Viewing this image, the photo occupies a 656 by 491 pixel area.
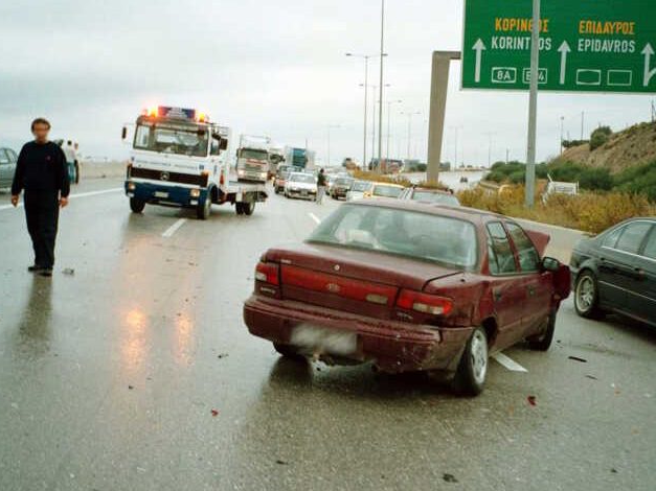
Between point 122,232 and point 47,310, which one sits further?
point 122,232

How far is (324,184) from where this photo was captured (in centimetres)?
4425

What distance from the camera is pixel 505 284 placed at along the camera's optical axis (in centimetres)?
693

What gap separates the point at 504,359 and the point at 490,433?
8.73 ft

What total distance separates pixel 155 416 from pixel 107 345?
212cm

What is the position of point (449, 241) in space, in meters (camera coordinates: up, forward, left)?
(0.03, 6.74, -0.96)

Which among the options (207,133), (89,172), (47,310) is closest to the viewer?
(47,310)

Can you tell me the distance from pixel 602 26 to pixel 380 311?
793 inches

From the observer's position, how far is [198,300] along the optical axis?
10.1 meters

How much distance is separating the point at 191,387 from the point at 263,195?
75.8ft

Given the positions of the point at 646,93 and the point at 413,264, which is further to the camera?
the point at 646,93

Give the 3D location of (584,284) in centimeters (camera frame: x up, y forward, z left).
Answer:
(-52, 1138, -342)

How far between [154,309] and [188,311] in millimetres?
372

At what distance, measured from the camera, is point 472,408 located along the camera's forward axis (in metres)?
6.11

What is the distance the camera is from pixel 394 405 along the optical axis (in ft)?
19.9

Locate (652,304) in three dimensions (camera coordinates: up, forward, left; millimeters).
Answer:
(-661, 9540, -3626)

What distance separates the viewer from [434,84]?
28.4 metres

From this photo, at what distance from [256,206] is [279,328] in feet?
95.1

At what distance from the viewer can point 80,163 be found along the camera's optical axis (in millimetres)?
43898

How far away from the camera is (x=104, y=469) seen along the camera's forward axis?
14.3 ft

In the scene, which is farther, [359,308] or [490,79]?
[490,79]

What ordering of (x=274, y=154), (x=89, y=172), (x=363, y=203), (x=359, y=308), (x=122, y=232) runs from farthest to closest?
(x=274, y=154) > (x=89, y=172) > (x=122, y=232) > (x=363, y=203) > (x=359, y=308)

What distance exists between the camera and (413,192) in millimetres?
23402
